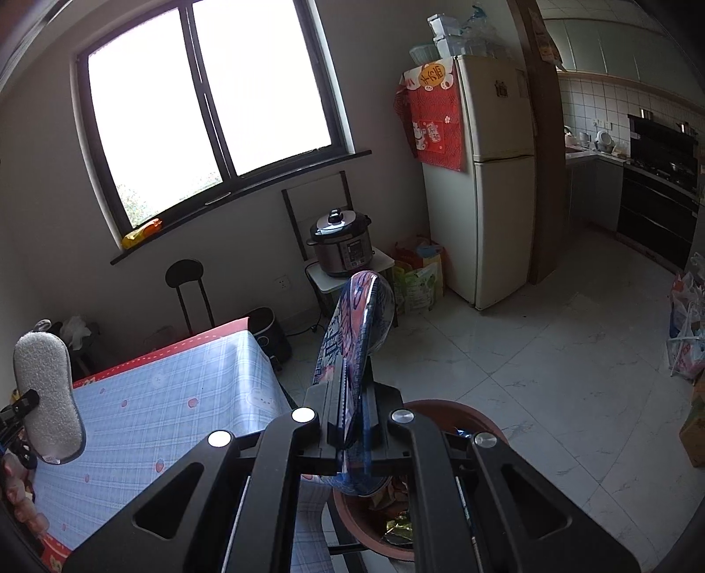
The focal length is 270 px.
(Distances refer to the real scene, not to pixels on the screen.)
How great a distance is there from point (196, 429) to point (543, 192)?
1.812m

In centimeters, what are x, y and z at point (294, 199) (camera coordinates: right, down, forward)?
(-30.2, -50.1, 137.7)

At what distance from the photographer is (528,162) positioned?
107.8cm

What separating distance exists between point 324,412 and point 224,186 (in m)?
1.522

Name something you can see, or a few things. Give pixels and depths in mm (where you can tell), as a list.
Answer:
- black stool [184, 273]: 1123 mm
- fridge [480, 176]: 1032 mm
- pressure cooker [342, 243]: 1169 mm
- brown trash basin [467, 412]: 363 mm
- flattened red-and-blue snack bag [359, 326]

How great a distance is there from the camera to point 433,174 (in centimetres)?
133.8

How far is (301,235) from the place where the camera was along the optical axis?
1.483 m

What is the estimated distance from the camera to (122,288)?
3.724ft

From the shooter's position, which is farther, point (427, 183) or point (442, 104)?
point (427, 183)

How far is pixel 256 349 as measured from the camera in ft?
1.885

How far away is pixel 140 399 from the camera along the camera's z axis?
0.482 meters

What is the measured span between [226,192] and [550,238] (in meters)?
1.988

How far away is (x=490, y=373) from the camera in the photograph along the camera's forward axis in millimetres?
1143

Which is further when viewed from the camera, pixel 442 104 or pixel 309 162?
pixel 309 162

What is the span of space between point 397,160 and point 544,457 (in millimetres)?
1706

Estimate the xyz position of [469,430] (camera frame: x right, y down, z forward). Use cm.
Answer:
(18.8, 21.9, 36.2)

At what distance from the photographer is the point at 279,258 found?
59.25 inches

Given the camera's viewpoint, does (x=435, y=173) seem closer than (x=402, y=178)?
Yes
